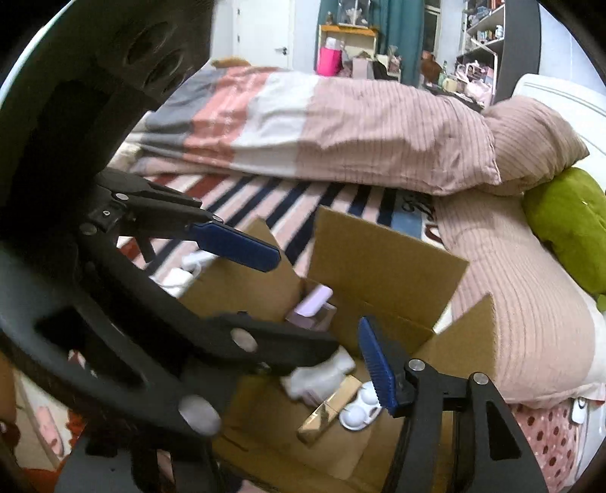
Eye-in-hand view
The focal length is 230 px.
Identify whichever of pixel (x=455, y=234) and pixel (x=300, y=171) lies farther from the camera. The more distant is pixel (x=300, y=171).
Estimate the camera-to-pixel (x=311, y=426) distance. Somewhere near 191 mm.
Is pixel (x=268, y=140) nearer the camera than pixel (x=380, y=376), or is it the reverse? I'd say pixel (x=380, y=376).
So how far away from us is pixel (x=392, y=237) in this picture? It's about 170 mm away.
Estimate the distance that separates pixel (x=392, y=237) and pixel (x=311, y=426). The distance is about 195 mm.
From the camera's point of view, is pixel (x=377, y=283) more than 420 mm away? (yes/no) No.
